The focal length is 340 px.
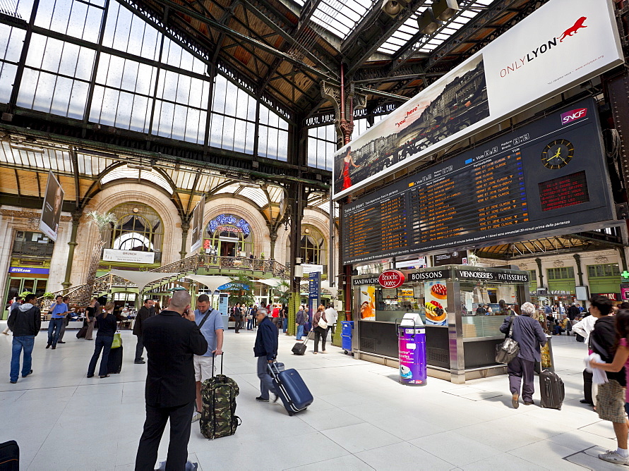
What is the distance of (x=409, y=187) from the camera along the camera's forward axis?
27.0 feet

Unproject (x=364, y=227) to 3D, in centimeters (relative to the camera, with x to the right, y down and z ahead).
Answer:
(144, -24, 972)

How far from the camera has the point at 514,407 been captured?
5250 mm

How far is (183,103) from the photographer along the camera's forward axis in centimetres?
1624

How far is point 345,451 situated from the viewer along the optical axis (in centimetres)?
358

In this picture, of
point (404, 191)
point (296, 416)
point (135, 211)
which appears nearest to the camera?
point (296, 416)

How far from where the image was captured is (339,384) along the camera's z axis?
22.0 ft

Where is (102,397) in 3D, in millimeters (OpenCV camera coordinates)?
(-3479, 2660, 5540)

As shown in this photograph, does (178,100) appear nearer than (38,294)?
Yes

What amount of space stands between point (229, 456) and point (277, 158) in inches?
639

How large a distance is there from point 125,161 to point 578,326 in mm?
19227

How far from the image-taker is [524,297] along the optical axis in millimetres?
8608

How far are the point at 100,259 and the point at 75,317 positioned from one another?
6.54 meters

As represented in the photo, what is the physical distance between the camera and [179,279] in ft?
75.9

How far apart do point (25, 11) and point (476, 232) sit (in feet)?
64.2

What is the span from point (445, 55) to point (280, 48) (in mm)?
6919

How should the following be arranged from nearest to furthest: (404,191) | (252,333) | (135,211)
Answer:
(404,191), (252,333), (135,211)

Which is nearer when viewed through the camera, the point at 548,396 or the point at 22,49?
the point at 548,396

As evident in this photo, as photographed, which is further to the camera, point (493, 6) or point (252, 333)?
point (252, 333)

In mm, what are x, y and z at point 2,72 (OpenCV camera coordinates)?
(-12215, -6374, 13196)

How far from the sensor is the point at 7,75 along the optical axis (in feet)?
43.4

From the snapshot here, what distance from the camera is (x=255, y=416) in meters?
4.77

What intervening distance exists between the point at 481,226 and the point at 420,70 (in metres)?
9.69
